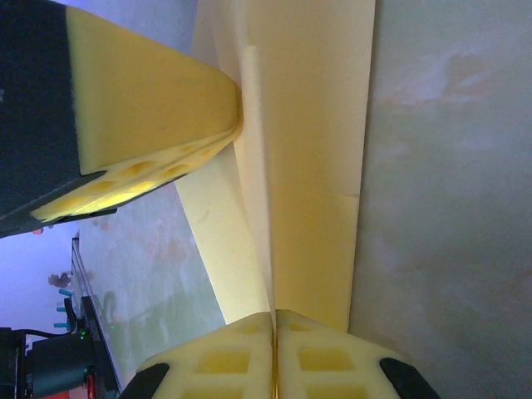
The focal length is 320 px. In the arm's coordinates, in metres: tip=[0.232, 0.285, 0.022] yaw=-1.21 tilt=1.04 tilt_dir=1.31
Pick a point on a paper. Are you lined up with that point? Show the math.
Paper: pixel (307, 166)
Spot straight below the gripper: (304, 319)
Error right in the picture: about 0.013 m
Error up in the picture: about 0.044 m
Picture right, in the arm's axes = (cos(yaw), sin(yaw)) = (cos(-1.21), sin(-1.21)) = (0.353, -0.936)
Picture up, in the arm's axes = (-sin(yaw), cos(yaw)) = (0.936, 0.353)
Move = error right * picture right + error up * picture up = 0.013 * (0.353, -0.936) + 0.044 * (0.936, 0.353) = (0.046, 0.003) m
New position = tip + move = (0.232, 0.285) + (0.046, 0.003) = (0.278, 0.288) m
Length of the move = sqrt(0.046^2 + 0.003^2) = 0.046 m
Lined up (within 0.02 m)? 0.046 >= 0.02, so no
